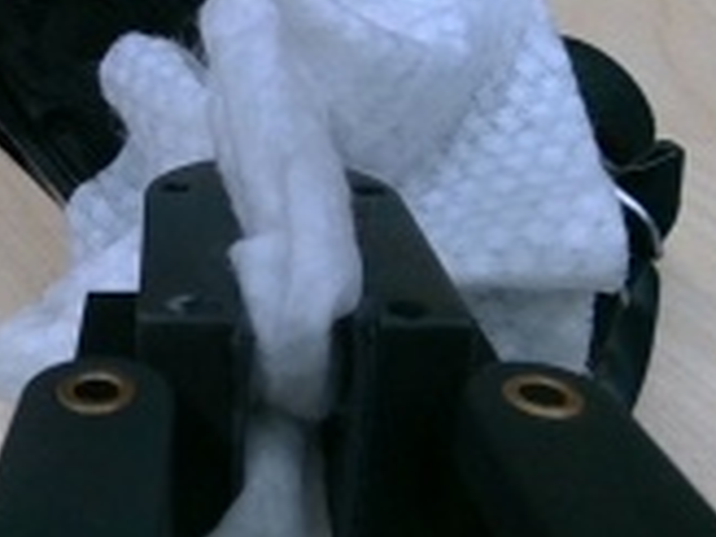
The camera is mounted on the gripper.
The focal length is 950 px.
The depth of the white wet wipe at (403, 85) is 10.3 cm.
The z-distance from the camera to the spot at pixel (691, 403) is 15.0 cm.
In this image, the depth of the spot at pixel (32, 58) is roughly 13.0 cm.
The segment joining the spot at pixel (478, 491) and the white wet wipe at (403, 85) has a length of 4.9 cm.
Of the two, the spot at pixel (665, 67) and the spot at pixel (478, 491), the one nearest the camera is the spot at pixel (478, 491).
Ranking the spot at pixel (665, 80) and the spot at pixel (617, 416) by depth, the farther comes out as the spot at pixel (665, 80).
